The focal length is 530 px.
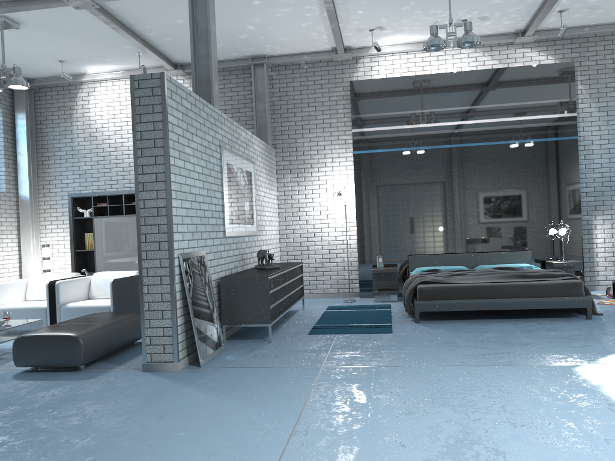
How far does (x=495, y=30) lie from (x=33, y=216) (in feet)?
27.1

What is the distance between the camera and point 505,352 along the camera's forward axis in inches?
179

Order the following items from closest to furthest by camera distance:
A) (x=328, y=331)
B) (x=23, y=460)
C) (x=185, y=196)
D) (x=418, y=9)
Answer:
(x=23, y=460), (x=185, y=196), (x=328, y=331), (x=418, y=9)

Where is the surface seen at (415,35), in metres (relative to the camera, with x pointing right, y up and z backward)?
(1.63, 2.95, -8.04)

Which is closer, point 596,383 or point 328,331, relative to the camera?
point 596,383

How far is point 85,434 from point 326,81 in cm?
693

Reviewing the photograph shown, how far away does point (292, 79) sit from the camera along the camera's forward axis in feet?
29.0

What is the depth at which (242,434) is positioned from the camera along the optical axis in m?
2.96

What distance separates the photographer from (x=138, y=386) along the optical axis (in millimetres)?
4041

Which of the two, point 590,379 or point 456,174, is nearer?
point 590,379

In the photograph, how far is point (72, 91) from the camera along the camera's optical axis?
9.42m

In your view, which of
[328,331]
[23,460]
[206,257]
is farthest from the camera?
[328,331]

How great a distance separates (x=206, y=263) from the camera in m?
5.18

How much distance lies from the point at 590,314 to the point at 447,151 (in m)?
3.42

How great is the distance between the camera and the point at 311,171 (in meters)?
8.81

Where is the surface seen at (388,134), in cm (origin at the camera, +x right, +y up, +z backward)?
(129, 153, -847)

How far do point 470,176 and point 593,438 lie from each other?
19.7 ft

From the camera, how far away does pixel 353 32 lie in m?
7.83

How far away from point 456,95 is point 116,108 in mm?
5744

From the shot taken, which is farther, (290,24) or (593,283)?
(593,283)

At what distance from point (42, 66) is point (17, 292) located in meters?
3.95

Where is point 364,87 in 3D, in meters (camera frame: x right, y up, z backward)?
(0.92, 2.28, -8.52)

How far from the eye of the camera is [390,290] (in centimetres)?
803
